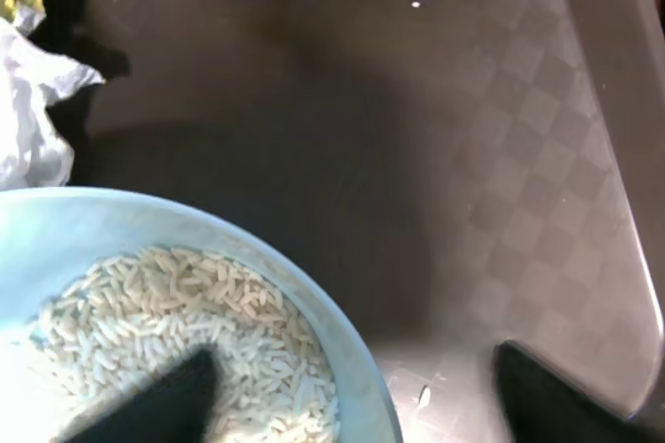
direction to move the brown tray seen at (510,185) to reach the rice seen at (191,321), left or right: left
the on-screen vertical direction for getting the brown tray seen at (510,185) to the rice seen at (191,321) is down
